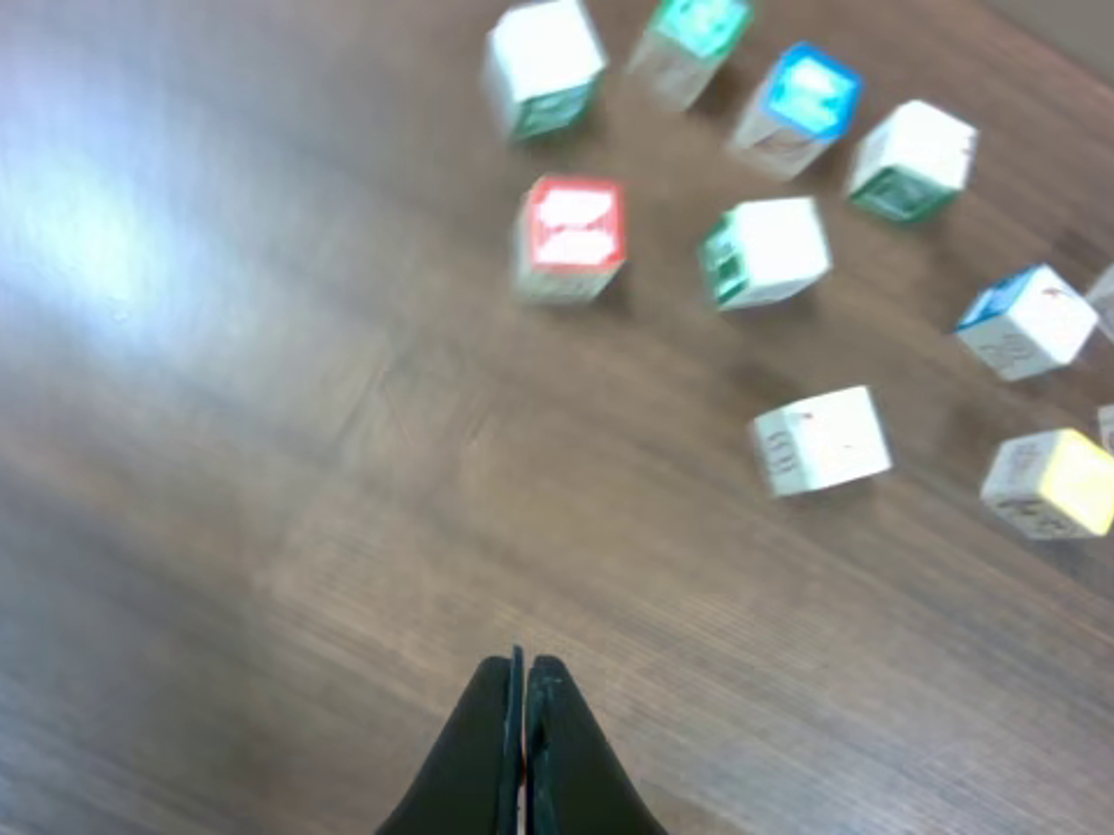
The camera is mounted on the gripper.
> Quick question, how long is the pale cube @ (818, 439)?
I make the pale cube @ (818, 439) about 4.3 centimeters.
